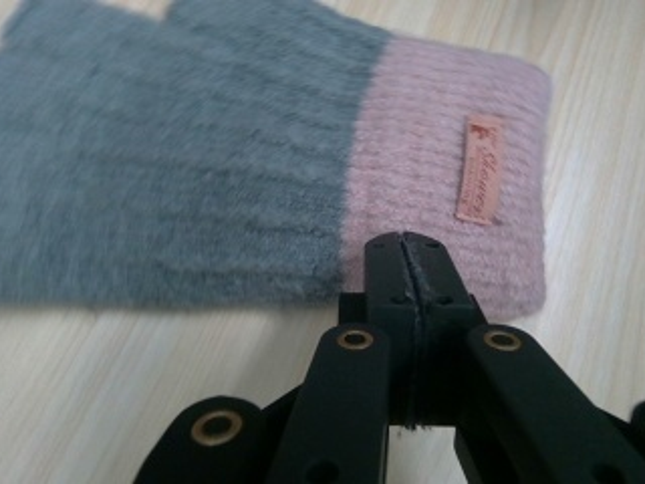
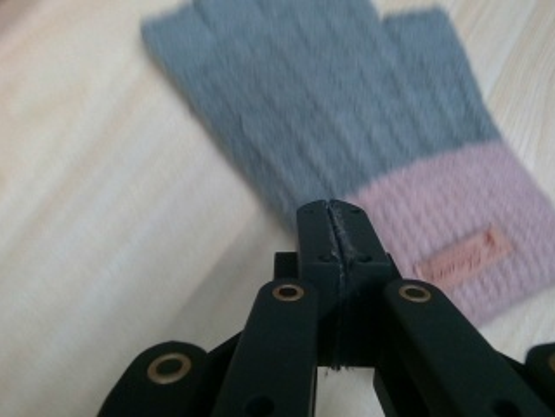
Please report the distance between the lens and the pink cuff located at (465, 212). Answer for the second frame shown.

Around 12.7 centimeters

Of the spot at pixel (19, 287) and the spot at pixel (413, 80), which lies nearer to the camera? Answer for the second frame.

The spot at pixel (19, 287)

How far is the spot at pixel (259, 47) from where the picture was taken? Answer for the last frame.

Around 15.1 centimeters

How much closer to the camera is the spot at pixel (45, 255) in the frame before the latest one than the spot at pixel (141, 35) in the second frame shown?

3.1 centimeters

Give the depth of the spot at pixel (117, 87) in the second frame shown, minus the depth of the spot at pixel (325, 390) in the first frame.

8.3 centimeters

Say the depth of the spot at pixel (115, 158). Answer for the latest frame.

Around 13.5 centimeters

